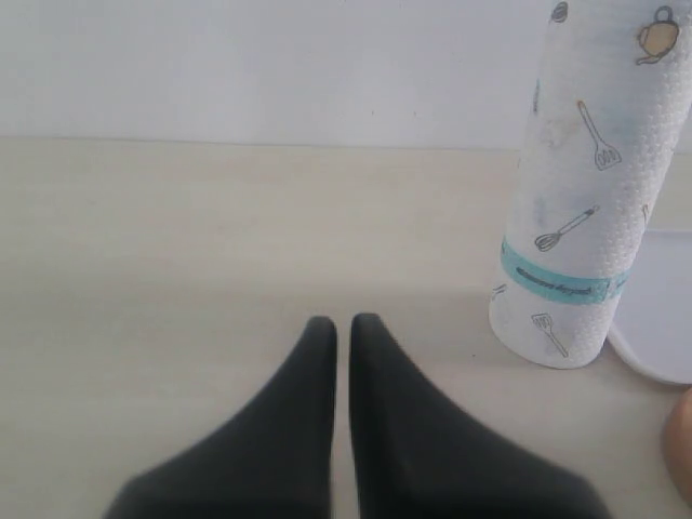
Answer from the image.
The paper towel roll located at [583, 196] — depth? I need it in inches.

12.0

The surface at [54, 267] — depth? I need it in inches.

17.7

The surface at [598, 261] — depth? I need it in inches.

12.7

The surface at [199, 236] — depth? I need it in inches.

19.6

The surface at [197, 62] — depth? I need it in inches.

24.9

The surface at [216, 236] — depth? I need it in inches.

19.7

